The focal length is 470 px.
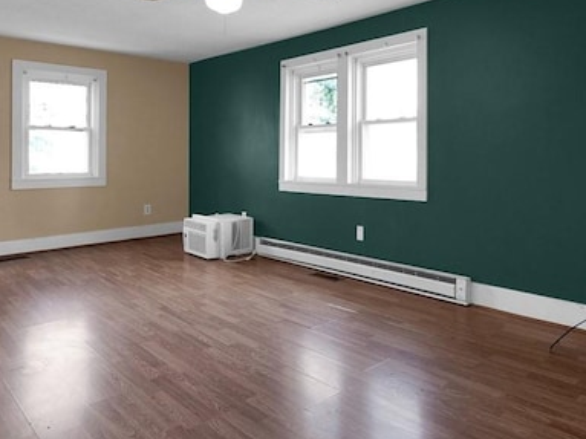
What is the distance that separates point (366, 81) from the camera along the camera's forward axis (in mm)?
4369

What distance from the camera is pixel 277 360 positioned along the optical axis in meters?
2.70

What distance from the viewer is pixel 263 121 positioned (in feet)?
18.0

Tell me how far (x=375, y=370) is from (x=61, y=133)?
16.5ft

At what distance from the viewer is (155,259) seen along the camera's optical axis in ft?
17.5

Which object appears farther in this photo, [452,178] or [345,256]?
[345,256]

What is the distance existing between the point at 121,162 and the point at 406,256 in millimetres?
4081

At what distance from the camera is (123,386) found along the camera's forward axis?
247 centimetres

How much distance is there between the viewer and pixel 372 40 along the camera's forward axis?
412cm

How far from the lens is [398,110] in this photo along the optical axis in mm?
4113

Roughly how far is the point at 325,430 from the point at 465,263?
2.08m

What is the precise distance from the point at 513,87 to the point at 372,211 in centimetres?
166

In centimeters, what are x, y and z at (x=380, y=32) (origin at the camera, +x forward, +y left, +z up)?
(406, -80, 170)

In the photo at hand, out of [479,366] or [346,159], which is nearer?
[479,366]

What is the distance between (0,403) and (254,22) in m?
3.59

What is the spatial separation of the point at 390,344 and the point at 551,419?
1.02 metres

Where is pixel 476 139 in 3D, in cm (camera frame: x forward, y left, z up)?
(344, -142, 62)

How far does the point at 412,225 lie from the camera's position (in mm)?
3971

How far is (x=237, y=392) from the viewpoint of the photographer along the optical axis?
2356 mm

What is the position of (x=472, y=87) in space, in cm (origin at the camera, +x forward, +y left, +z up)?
(343, -139, 102)

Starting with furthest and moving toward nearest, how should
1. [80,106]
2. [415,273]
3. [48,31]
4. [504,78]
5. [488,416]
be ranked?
[80,106]
[48,31]
[415,273]
[504,78]
[488,416]

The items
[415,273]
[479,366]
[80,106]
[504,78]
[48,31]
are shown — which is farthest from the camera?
[80,106]

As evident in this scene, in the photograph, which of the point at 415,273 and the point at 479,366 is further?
the point at 415,273
